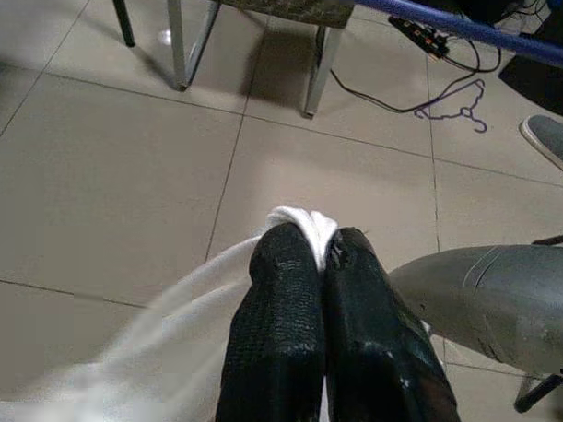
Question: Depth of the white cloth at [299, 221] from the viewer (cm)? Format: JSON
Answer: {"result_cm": 9.1}

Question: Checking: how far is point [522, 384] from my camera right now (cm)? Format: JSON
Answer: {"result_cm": 83.8}

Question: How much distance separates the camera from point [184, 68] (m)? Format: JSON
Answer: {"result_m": 0.981}

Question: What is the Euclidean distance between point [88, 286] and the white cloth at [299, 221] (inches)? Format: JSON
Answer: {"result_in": 32.8}

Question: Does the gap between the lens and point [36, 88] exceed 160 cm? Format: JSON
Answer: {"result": false}

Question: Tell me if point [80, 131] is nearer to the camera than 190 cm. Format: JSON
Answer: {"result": true}

